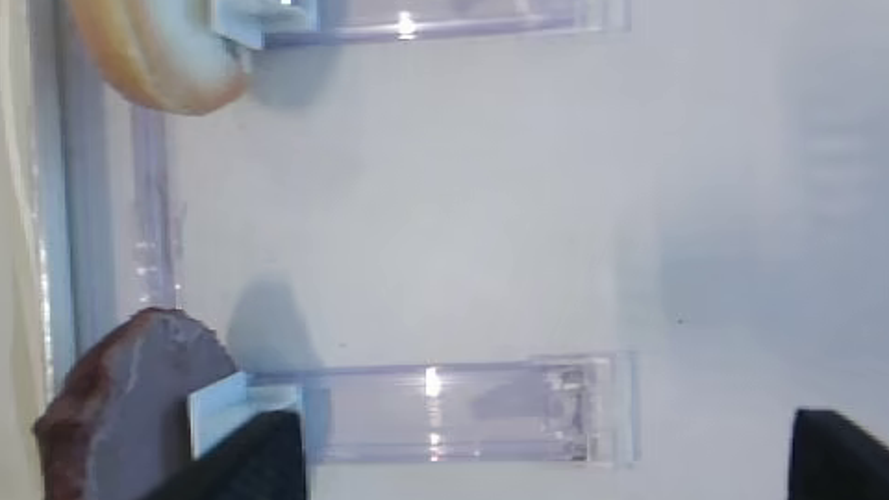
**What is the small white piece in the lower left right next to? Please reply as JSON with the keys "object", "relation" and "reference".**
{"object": "small white piece", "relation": "next to", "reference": "dark brown food-like piece"}

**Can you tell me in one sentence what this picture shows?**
A close view of a pale surface with clear plastic strips on it, two food-like pieces at the left edge, and dark gripper tips at the bottom.

**Give the horizontal offset in the image from the fingertips to the patty seen at (126,415).**
left by 12 centimetres

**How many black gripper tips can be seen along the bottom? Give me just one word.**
Two

**4.9 centimetres forward along the gripper axis — would that still leave it short of the patty seen at (126,415)?**
yes

